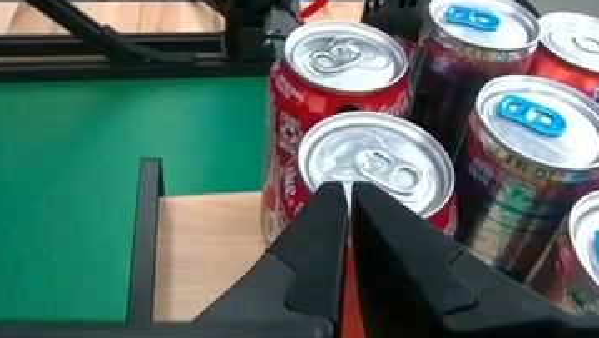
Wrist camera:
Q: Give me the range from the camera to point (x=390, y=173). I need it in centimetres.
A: ~18.6 cm
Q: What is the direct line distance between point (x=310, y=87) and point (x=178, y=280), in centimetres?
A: ~13.5 cm
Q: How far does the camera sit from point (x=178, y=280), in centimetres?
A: ~29.1 cm
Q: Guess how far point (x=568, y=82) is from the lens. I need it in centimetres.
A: ~24.6 cm
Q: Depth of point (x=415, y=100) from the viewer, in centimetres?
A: ~26.2 cm
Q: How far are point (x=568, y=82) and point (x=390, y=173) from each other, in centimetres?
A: ~11.9 cm
